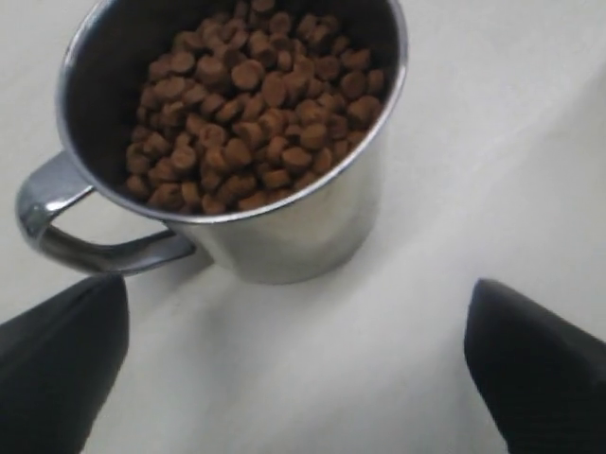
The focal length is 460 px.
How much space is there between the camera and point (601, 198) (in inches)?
6.40

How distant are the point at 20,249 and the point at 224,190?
0.395ft

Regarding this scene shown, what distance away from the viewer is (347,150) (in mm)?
112

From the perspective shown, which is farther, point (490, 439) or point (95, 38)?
point (490, 439)

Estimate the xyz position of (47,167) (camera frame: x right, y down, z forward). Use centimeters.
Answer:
(-6.1, -0.9, 11.3)

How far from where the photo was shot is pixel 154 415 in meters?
0.157

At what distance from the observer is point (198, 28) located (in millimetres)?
133

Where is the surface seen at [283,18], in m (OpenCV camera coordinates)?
(-0.005, -0.051, 0.127)

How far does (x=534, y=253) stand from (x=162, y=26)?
137 millimetres

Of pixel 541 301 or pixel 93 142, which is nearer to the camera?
pixel 93 142

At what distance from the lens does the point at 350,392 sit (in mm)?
151

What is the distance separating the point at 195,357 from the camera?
0.162m

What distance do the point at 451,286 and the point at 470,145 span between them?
5.4cm

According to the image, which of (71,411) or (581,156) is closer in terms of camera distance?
(71,411)

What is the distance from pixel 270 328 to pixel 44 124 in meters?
0.135

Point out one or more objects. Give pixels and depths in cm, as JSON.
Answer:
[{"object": "full mug", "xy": [294, 236], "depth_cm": 11.4}]

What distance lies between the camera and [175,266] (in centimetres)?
17.4

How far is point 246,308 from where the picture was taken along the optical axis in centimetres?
16.5
